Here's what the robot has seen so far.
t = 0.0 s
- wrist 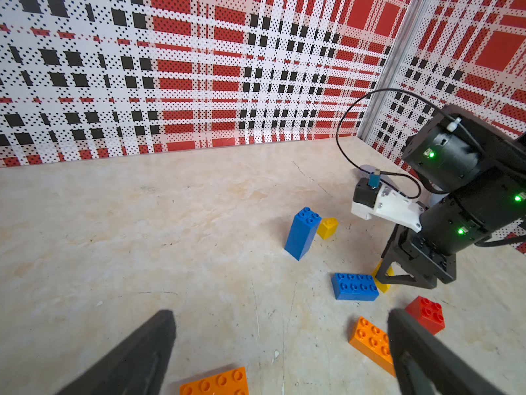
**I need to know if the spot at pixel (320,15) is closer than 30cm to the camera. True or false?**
False

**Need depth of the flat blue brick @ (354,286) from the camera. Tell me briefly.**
I'd say 32.3cm.

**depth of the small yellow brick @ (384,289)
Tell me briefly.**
Roughly 34.3cm.

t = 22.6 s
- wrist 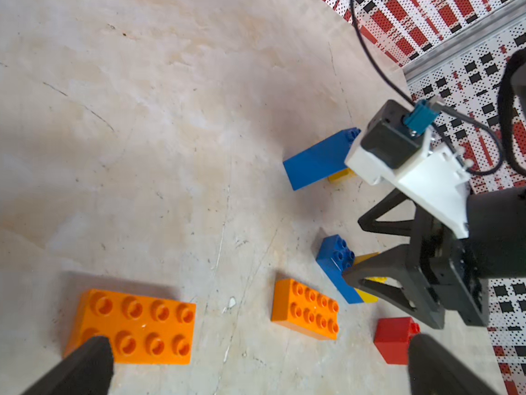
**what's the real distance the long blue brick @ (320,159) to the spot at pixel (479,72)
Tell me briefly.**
Looks like 67.9cm.

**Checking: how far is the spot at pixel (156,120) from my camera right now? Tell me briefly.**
23.5cm, roughly.

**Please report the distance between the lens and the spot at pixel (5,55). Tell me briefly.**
Its depth is about 17.5cm.

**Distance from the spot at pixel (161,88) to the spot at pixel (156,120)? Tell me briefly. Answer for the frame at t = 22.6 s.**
approx 2.9cm

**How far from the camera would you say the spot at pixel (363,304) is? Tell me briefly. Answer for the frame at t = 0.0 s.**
That's 32.6cm.

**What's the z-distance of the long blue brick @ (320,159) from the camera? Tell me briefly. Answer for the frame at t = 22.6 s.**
Close to 30.1cm.

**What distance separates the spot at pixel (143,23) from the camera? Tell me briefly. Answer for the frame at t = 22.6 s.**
It's about 25.1cm away.

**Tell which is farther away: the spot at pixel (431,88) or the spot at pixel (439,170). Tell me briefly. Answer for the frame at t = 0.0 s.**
The spot at pixel (431,88), it's more distant.

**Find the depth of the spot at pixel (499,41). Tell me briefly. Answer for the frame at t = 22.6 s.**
70.7cm from the camera.

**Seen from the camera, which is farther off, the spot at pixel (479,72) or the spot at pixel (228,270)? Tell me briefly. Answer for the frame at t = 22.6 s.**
It would be the spot at pixel (479,72).

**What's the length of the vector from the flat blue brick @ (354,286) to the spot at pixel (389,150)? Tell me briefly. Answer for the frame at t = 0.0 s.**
Approximately 65.5cm.

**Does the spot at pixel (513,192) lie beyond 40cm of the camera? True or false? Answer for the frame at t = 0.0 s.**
False

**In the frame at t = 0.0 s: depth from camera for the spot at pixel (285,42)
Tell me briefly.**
Maybe 55.2cm.

